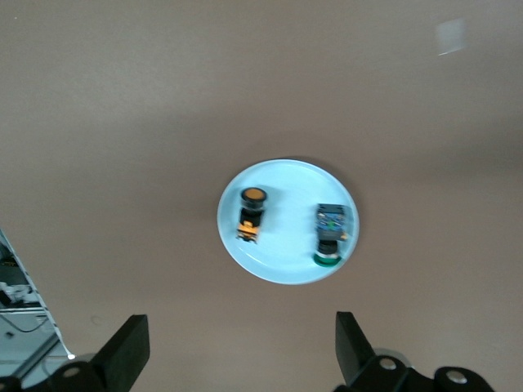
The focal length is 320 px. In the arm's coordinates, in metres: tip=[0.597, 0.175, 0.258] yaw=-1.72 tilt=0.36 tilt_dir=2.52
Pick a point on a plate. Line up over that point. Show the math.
Plate: at (285, 266)
Going straight down, the gripper lands at: (290, 166)
Offset right in the picture ≈ -0.004 m
Offset up in the picture ≈ -0.153 m
Picture right, in the arm's axes = (cos(yaw), sin(yaw)) = (cos(-1.72), sin(-1.72)) = (-0.149, -0.989)
Picture up, in the arm's axes = (-sin(yaw), cos(yaw)) = (0.989, -0.149)
Move = offset right · picture right + offset up · picture up = -0.004 · (-0.149, -0.989) + (-0.153) · (0.989, -0.149) = (-0.151, 0.027) m
New position = tip + move = (0.597, 0.175) + (-0.151, 0.027) = (0.446, 0.202) m
Length of the move = √((-0.151)² + 0.027²) = 0.153 m
Lined up already (within 0.02 m)? 0.153 ≥ 0.02, so no
